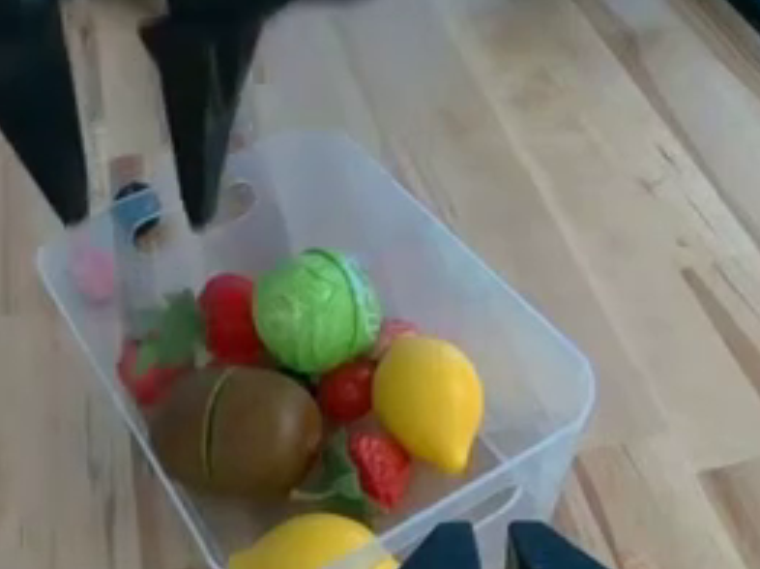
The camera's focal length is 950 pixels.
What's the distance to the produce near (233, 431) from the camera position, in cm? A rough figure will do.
~35 cm
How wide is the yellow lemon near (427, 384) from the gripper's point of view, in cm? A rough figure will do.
~4 cm
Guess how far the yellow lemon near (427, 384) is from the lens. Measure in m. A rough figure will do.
~0.33 m
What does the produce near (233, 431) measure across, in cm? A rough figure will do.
~7 cm
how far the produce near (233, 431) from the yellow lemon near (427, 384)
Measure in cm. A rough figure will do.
~8 cm
